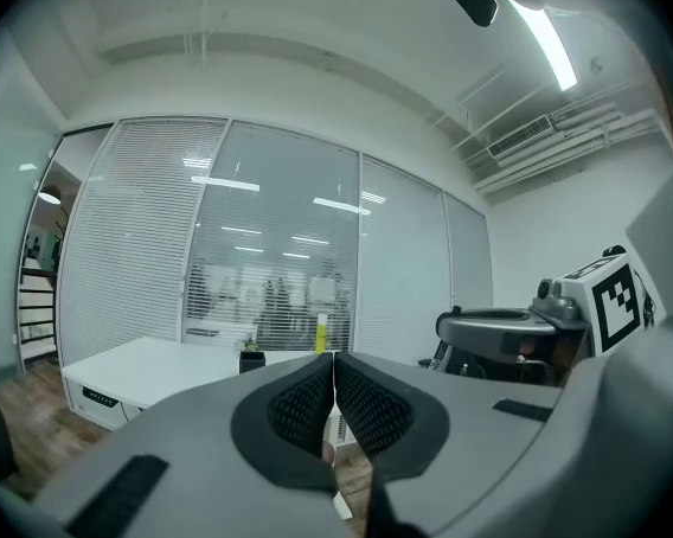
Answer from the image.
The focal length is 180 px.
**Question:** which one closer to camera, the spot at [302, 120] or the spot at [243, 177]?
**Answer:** The spot at [243, 177].

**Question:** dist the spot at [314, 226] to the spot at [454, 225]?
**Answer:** 1.6 metres.

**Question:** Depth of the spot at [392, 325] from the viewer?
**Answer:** 1.3 metres.

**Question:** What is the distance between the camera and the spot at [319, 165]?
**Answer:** 1.2 metres.

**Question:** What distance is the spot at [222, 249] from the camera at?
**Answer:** 0.9 metres.

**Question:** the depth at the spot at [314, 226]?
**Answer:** 1.2 metres.

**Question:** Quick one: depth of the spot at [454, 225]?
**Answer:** 1.8 metres.

